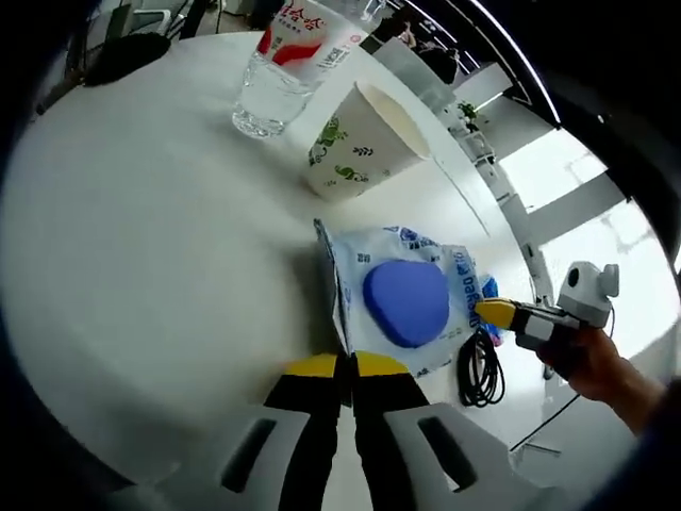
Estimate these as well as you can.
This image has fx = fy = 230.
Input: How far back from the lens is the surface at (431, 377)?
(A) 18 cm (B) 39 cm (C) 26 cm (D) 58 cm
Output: (A) 18 cm
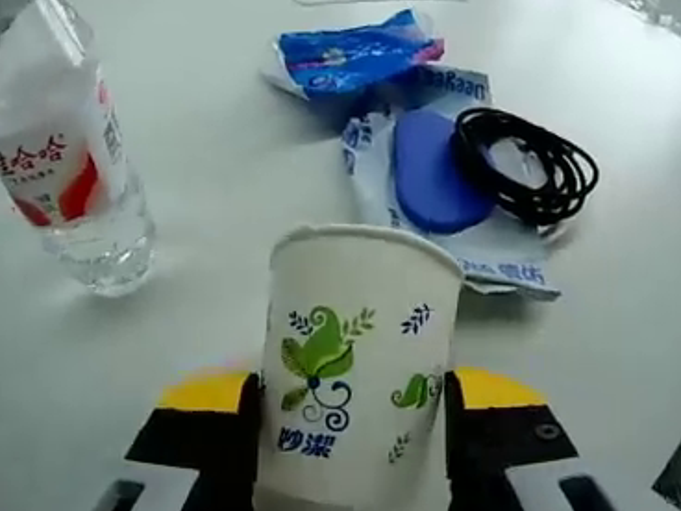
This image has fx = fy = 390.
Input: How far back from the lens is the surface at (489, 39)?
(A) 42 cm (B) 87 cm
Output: (A) 42 cm
